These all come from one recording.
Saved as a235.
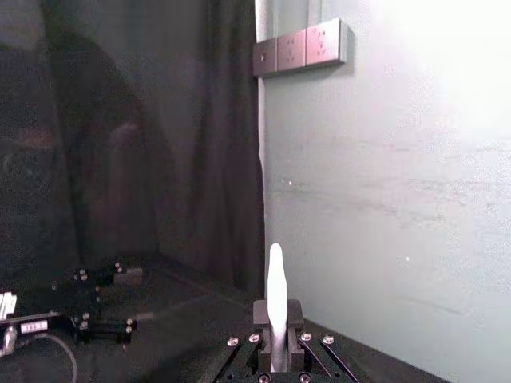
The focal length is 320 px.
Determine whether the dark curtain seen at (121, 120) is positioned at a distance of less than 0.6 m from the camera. No
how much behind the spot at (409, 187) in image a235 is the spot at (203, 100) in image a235 Roughly 0.194 m
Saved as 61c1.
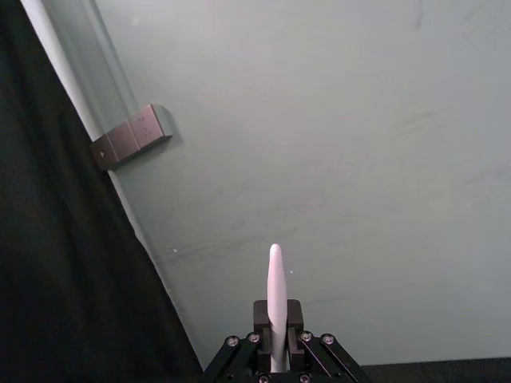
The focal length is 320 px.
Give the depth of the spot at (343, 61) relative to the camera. Roughly 0.648 m
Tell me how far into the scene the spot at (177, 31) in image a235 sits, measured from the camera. Roughly 0.816 m
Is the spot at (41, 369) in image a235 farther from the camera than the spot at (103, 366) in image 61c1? No
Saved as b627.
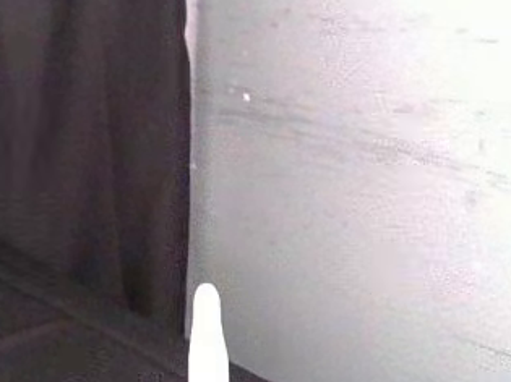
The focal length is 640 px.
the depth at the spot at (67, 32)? Roughly 0.850 m
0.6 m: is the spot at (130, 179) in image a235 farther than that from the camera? Yes
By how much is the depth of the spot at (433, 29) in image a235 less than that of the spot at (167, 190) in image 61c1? 0.279 m
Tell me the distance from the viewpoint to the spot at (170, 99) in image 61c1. Roughly 0.826 m
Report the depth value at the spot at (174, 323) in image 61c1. Roughly 0.944 m
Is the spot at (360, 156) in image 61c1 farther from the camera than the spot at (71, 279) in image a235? Yes
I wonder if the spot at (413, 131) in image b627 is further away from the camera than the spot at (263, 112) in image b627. No
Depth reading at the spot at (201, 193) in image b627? Roughly 0.978 m
